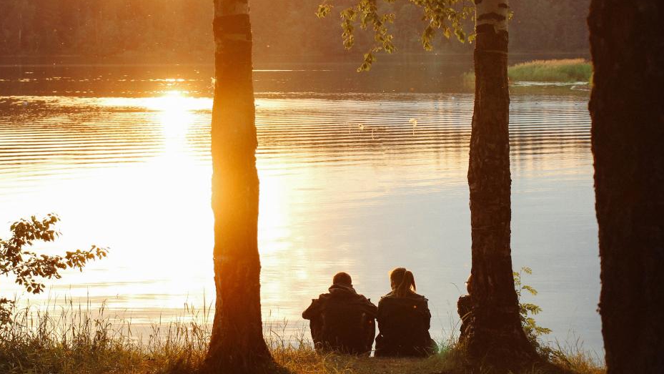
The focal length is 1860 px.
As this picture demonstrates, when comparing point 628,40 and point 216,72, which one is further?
point 216,72

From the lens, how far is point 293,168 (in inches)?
2334

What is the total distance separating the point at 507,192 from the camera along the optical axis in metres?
16.6

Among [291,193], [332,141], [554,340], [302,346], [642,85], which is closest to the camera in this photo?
[642,85]

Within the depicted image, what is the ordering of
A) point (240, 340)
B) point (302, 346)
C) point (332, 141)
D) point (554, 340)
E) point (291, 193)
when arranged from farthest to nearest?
point (332, 141) → point (291, 193) → point (554, 340) → point (302, 346) → point (240, 340)

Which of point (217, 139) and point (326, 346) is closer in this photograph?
point (217, 139)

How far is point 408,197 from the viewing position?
48083 mm

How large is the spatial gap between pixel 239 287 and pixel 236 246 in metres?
0.32

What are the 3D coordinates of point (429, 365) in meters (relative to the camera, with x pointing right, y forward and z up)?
(0.90, 17.12, -1.64)

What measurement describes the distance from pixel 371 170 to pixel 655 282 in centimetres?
4977

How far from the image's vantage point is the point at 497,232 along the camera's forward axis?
16554 millimetres

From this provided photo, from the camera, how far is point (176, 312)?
88.6ft

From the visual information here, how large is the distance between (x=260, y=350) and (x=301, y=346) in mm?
4066

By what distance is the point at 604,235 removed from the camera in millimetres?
8688

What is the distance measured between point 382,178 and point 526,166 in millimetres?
6173

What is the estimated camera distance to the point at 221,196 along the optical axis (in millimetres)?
14810

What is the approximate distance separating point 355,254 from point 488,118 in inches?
739

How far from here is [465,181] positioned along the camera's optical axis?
53636 millimetres

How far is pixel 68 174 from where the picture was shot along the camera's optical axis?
57.0 m

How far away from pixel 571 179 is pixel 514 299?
3685 cm

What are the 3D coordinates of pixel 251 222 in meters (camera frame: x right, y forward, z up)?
(-0.64, 14.82, -0.28)

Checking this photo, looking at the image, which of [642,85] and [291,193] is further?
[291,193]

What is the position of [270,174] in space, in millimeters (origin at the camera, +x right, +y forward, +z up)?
(-1870, 56574, 391)
